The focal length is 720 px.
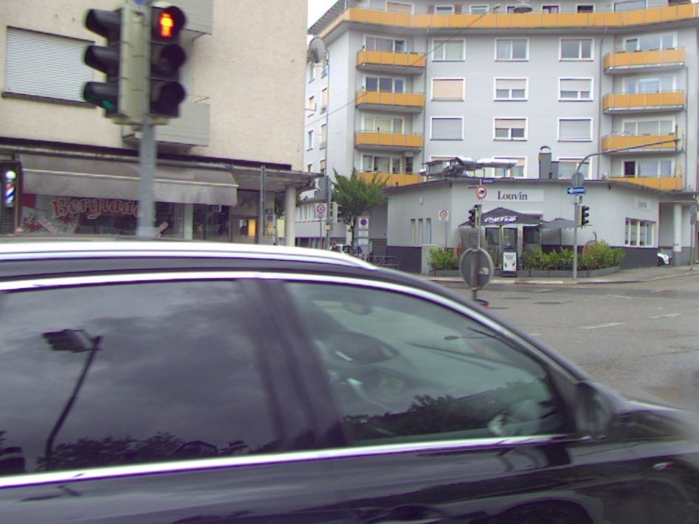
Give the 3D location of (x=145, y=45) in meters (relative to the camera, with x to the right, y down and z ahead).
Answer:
(-1.53, -1.56, 5.26)

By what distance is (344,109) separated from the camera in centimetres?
5189

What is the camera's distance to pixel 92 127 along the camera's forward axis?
17.8m

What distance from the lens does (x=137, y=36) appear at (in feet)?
17.8

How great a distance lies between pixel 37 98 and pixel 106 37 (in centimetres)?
1298

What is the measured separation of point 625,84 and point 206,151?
46.1 meters

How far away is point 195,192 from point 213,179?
66cm

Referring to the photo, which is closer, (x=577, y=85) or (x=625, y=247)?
(x=625, y=247)

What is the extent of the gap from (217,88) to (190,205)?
3.44 metres

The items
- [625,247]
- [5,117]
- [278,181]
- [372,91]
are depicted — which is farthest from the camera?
[372,91]

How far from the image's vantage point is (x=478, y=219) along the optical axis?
1484 inches

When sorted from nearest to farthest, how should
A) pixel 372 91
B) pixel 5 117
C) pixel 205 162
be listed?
pixel 5 117, pixel 205 162, pixel 372 91

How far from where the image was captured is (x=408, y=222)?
42169 millimetres

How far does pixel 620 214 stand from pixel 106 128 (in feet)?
96.4

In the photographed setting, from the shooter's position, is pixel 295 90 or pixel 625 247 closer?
pixel 295 90

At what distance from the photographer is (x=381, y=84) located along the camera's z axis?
53.0 metres

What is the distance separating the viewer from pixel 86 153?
57.7ft

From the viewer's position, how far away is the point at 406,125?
53592 mm

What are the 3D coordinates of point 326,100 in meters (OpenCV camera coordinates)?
(-1.77, -11.95, 55.21)

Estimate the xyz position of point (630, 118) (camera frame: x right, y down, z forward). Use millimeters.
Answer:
(19707, -9738, 52542)

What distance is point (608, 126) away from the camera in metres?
52.1

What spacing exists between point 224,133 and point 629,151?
40.0 metres

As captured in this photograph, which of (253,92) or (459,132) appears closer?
(253,92)
